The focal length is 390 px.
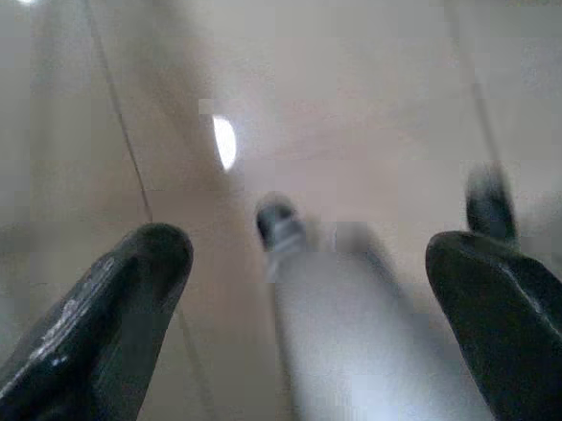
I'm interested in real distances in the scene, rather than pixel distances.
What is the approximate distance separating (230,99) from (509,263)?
24.85 inches

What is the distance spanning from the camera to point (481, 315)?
8.3 centimetres

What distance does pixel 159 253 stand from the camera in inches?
3.49

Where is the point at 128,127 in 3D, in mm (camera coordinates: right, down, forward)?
(-254, -139, 650)

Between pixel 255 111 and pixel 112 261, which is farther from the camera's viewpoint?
pixel 255 111

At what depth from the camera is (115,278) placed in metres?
0.071

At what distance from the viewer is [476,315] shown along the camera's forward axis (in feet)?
0.279

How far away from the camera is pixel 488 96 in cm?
68.2

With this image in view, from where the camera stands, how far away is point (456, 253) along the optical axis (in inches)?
3.56

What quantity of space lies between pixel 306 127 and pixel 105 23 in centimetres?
37.4

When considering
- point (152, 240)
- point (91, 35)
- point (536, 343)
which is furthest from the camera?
point (91, 35)

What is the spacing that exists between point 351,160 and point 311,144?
7.2 centimetres

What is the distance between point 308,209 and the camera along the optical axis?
0.647 m

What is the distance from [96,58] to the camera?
64.4 cm

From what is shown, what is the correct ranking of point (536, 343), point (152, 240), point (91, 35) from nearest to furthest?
point (536, 343) < point (152, 240) < point (91, 35)

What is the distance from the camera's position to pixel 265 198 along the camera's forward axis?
0.666 m

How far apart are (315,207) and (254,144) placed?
14.9 centimetres

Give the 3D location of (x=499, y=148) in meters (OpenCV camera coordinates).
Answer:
(0.375, -0.107, 0.675)

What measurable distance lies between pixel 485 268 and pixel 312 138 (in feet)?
1.924

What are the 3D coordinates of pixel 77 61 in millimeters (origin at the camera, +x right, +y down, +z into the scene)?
(-335, -244, 640)

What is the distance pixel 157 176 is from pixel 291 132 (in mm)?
233

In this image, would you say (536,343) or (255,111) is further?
(255,111)

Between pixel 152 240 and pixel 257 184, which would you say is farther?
pixel 257 184
